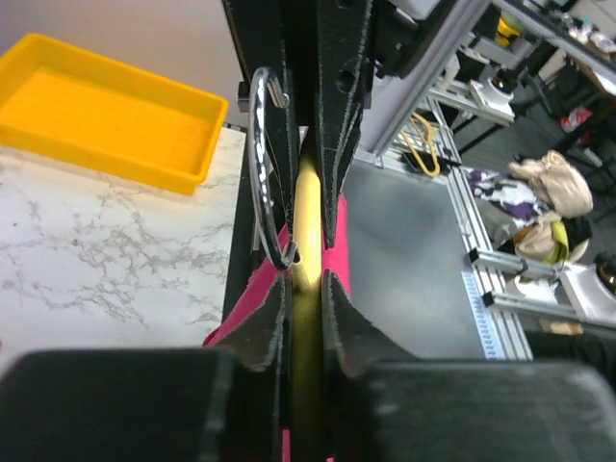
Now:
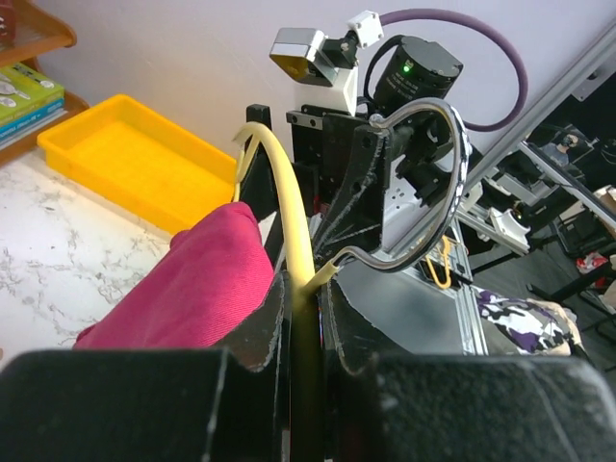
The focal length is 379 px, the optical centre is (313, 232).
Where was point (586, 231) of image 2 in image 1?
[568, 87]
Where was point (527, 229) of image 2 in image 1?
[510, 97]
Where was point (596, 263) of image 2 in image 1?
[580, 118]
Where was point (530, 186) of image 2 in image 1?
[510, 46]
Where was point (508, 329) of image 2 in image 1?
[502, 203]
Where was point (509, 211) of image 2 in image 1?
[490, 80]
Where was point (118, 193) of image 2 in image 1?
[67, 151]
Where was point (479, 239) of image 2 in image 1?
[462, 117]
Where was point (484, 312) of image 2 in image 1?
[477, 191]
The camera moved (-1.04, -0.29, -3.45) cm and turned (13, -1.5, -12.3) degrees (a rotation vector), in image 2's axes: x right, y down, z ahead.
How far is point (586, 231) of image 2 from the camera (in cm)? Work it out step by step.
Same point in image 1: (568, 87)
Lens distortion: small
With the camera's turn undone = (568, 87) rotated by (-13, 1.5, 12.3) degrees = (587, 233)
Disparity in y = 233 - 231 = 2 px, too small to triangulate
Estimated depth ≈ 374.8 cm
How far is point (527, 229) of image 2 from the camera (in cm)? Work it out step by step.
Same point in image 1: (510, 97)
Lens distortion: small
With the camera's turn undone = (510, 97) rotated by (-13, 1.5, 12.3) degrees = (529, 230)
Disparity in x = 529 - 527 = 2 px, too small to triangulate
Estimated depth ≈ 141.6 cm
